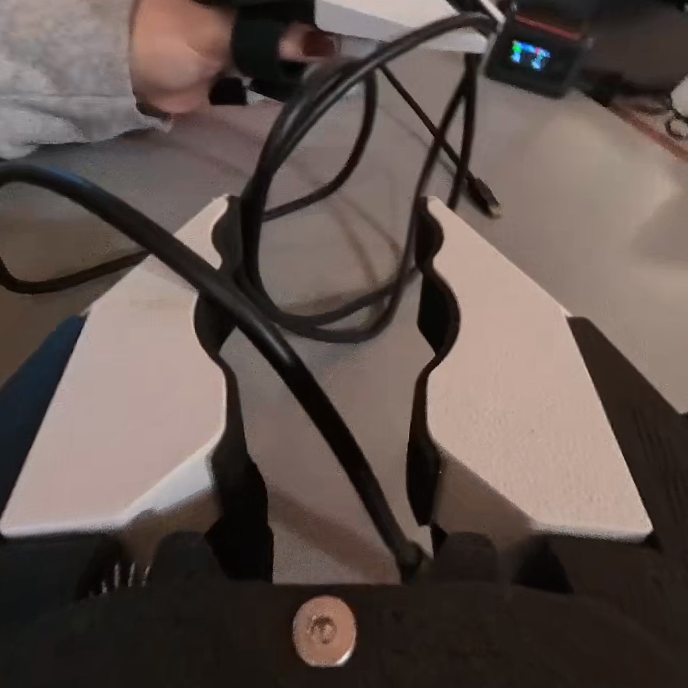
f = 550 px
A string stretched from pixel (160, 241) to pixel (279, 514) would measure 121mm.
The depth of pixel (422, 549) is 198mm.
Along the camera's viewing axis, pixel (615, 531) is 68mm out.
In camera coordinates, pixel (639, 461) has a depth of 74mm.
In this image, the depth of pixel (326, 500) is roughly 202mm.
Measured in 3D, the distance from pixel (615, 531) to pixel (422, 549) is 138mm.
